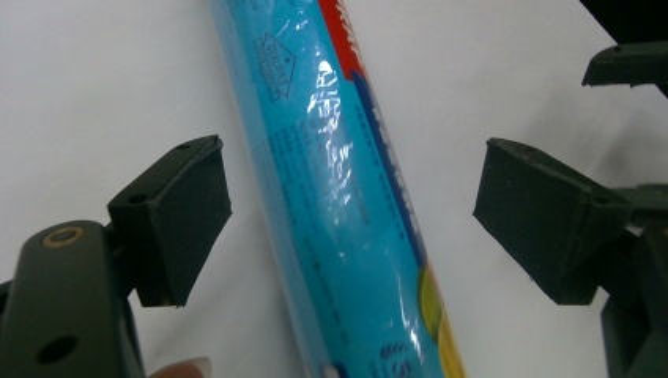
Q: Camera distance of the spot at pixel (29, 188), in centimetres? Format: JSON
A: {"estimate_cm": 13.4}
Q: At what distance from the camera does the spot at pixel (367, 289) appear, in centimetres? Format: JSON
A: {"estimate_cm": 10.9}
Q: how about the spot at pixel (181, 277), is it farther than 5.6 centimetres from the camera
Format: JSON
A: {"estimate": true}
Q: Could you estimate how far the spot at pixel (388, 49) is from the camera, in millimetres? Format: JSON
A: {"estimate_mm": 209}
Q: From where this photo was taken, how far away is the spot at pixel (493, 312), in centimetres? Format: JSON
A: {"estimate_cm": 18.6}
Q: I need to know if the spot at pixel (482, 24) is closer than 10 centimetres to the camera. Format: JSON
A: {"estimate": false}
